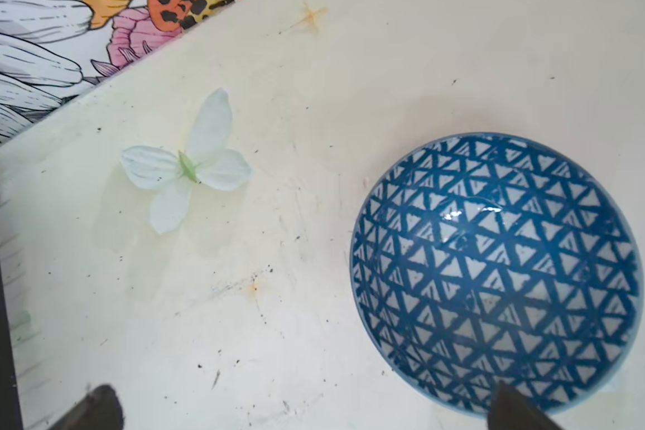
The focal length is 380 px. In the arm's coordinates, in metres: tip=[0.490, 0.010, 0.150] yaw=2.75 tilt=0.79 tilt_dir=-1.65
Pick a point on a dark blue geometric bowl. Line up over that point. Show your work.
Dark blue geometric bowl: at (496, 275)
Where the gripper would land: (373, 345)
Gap right in the picture ≈ 0.066 m
Gap up in the picture ≈ 0.036 m
Picture right, in the arm's axes = (cos(yaw), sin(yaw)) = (cos(2.75), sin(2.75)) = (-0.924, 0.382)
Picture up, in the arm's axes = (-sin(yaw), cos(yaw)) = (-0.382, -0.924)
Move = gap right × picture right + gap up × picture up = 0.066 × (-0.924, 0.382) + 0.036 × (-0.382, -0.924) = (-0.075, -0.008) m
New position = tip + move = (0.490, 0.010) + (-0.075, -0.008) = (0.415, 0.002) m
Length of the move = √((-0.075)² + (-0.008)²) = 0.075 m
Lined up already (within 0.02 m)? 0.075 ≥ 0.02, so no
